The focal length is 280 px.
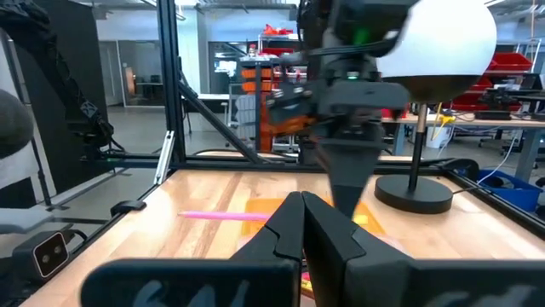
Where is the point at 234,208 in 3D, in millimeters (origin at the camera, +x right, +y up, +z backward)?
(-77, -106, -542)

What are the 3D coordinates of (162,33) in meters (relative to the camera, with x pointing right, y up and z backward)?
(-0.269, 0.292, -0.660)

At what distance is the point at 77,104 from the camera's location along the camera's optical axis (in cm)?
67.2

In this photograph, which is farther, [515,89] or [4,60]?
[515,89]

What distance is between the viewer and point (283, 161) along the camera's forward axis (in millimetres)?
795

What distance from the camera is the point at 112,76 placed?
15.463 feet

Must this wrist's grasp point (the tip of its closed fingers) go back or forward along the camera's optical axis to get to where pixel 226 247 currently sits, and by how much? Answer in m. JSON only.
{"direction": "forward", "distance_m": 0.309}

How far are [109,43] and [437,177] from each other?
17.646 ft

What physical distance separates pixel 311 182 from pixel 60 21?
261.4 centimetres

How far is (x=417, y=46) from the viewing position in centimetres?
46.9

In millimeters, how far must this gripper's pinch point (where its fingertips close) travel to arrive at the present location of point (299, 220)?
32

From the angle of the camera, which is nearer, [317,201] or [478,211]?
[317,201]

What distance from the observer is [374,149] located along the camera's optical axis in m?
0.245

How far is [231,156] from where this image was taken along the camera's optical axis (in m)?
0.801

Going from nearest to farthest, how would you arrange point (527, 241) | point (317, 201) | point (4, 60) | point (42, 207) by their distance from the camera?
point (317, 201)
point (527, 241)
point (4, 60)
point (42, 207)

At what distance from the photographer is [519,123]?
2.216 meters

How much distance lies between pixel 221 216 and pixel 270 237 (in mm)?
458

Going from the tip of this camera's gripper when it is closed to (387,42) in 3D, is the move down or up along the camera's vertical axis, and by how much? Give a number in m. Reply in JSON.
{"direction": "up", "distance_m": 0.117}

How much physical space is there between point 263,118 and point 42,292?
2.251 meters

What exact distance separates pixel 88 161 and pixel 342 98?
804 mm

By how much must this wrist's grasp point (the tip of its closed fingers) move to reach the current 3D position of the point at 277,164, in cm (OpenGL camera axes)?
(-0.1, -0.7, -63.7)

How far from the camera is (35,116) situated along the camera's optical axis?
2.047 metres

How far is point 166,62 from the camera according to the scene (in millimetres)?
678

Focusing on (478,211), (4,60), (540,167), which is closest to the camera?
(478,211)

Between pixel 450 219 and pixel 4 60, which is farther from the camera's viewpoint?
pixel 4 60

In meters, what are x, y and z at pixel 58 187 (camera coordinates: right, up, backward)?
(-1.828, -0.275, -2.310)

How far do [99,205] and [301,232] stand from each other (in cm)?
267.8
